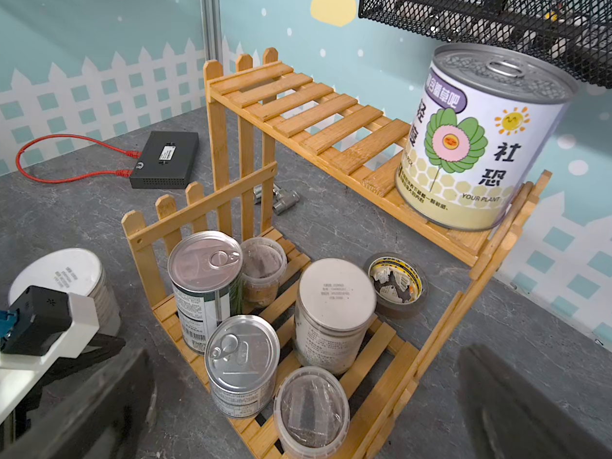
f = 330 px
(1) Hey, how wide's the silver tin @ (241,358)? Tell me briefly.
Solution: The width across the silver tin @ (241,358) works out to 7.1 cm.
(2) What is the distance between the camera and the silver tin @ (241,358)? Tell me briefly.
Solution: The silver tin @ (241,358) is at a depth of 33.3 cm.
